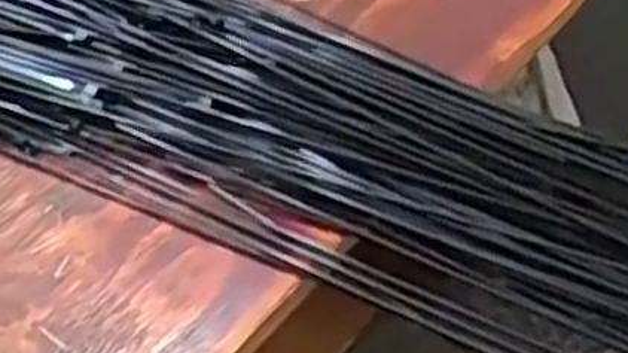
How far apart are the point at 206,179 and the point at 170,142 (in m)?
0.03

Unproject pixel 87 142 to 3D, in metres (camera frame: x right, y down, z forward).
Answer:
(-0.120, -0.018, 0.554)

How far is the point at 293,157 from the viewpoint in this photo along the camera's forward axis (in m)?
0.54

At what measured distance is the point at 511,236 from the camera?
502 mm

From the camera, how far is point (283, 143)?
53.8 centimetres

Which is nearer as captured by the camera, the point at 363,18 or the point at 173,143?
the point at 173,143

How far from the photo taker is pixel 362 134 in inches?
20.91

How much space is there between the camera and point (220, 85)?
0.55 m

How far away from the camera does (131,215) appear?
0.53 m

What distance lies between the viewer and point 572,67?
2.15 meters

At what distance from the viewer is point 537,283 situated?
0.49 meters

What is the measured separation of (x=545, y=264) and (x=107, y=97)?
237 mm

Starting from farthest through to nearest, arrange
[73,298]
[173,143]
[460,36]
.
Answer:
[460,36]
[173,143]
[73,298]

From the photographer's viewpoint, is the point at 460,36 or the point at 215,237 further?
the point at 460,36

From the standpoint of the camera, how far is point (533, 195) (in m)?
0.51

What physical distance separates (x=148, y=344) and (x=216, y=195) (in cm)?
9.1

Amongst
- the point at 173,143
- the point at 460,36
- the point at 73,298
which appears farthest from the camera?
the point at 460,36

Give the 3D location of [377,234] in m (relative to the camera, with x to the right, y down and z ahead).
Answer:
(0.029, 0.027, 0.509)

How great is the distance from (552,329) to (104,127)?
24.4 centimetres

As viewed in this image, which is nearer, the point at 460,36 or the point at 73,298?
the point at 73,298

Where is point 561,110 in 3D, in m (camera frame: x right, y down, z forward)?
(0.364, -0.097, 1.620)

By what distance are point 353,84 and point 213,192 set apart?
0.294 ft

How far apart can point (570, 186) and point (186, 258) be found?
184 millimetres
